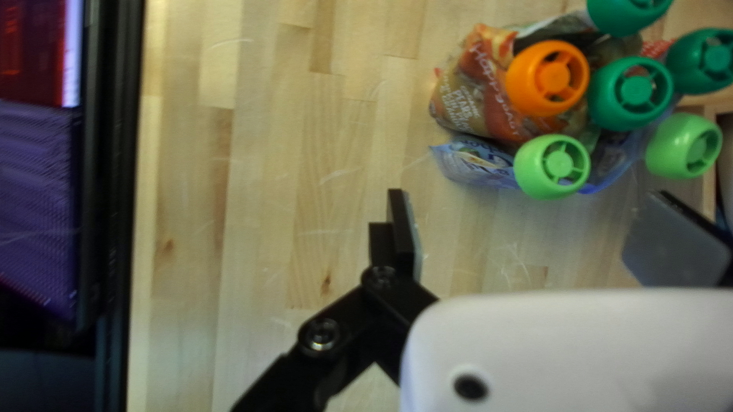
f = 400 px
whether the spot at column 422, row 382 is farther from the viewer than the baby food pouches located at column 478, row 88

No

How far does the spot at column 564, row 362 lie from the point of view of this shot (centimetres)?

~6.7 centimetres

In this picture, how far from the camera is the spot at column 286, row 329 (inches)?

~13.7 inches

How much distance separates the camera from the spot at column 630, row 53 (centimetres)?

~18.5 centimetres

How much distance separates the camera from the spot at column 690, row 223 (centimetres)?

~12.3 centimetres

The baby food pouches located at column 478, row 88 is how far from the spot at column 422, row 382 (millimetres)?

~212 millimetres

